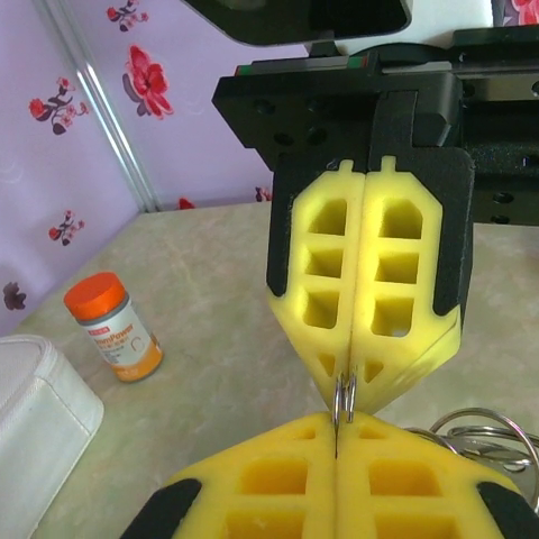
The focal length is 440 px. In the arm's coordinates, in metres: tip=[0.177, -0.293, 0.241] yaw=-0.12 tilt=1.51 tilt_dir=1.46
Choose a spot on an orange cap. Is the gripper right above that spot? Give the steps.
Orange cap: pixel (94, 297)
Going straight down, the gripper lands: below the picture
Offset right in the picture: about -0.255 m
Offset up in the picture: about 0.257 m
Picture right, in the arm's axes = (cos(yaw), sin(yaw)) = (cos(-0.12), sin(-0.12)) = (0.993, -0.120)
Picture up, in the arm's axes = (-sin(yaw), cos(yaw)) = (0.120, 0.993)
Move = offset right * picture right + offset up * picture up = -0.255 * (0.993, -0.120) + 0.257 * (0.120, 0.993) = (-0.222, 0.286) m
Target = tip + move = (0.177, -0.293) + (-0.222, 0.286) = (-0.045, -0.007) m
Distance to move = sqrt((-0.222)^2 + 0.286^2) = 0.362 m
Lined up (within 0.02 m)? 0.362 >= 0.02, so no
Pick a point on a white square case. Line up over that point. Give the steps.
White square case: pixel (18, 417)
Going straight down, the gripper lands: below the picture
Offset right in the picture: about -0.282 m
Offset up in the picture: about 0.151 m
Picture right, in the arm's axes = (cos(yaw), sin(yaw)) = (cos(-0.12), sin(-0.12)) = (0.993, -0.120)
Picture up, in the arm's axes = (-sin(yaw), cos(yaw)) = (0.120, 0.993)
Move = offset right * picture right + offset up * picture up = -0.282 * (0.993, -0.120) + 0.151 * (0.120, 0.993) = (-0.262, 0.184) m
Target = tip + move = (0.177, -0.293) + (-0.262, 0.184) = (-0.085, -0.109) m
Distance to move = sqrt((-0.262)^2 + 0.184^2) = 0.320 m
Lined up to begin with (within 0.02 m)? 0.320 >= 0.02, so no
